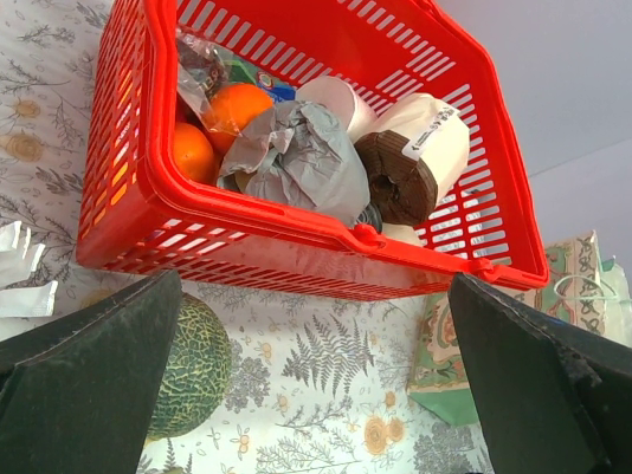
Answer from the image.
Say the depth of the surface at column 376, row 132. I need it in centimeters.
I'd say 48.9 cm.
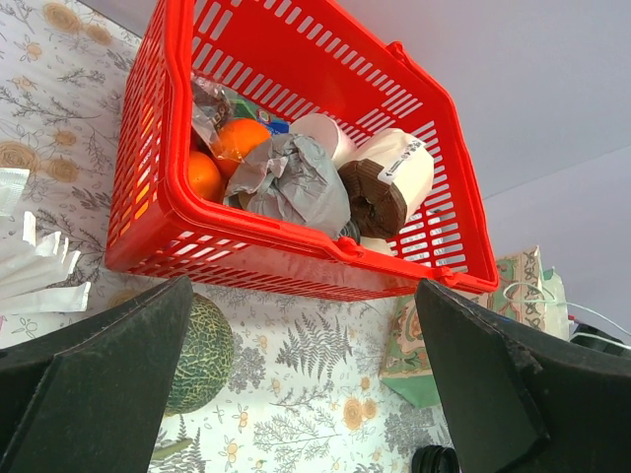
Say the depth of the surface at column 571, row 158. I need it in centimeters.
I'd say 81.6 cm.
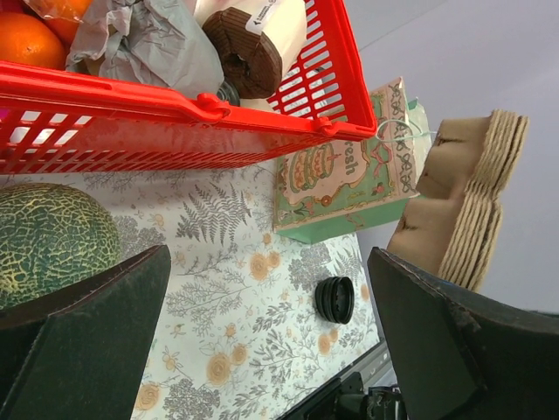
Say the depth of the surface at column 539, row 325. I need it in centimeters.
I'd say 6.6 cm.
